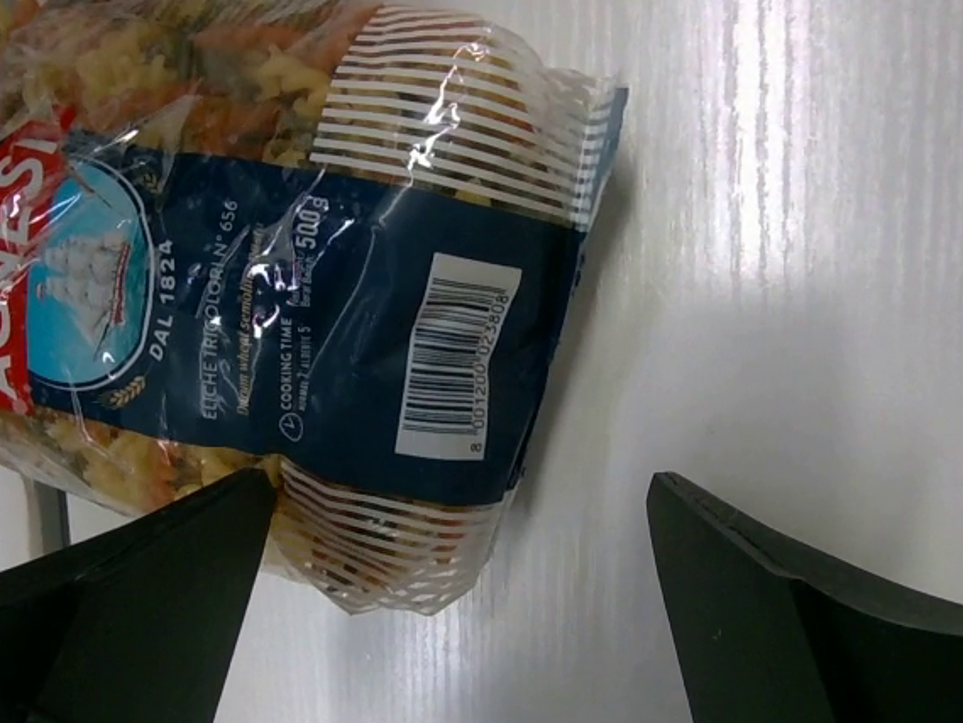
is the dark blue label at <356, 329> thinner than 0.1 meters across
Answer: Yes
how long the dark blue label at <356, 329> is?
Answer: 0.114 meters
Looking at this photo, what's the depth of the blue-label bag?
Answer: 0.127 meters
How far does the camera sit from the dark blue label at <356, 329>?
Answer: 0.125 meters
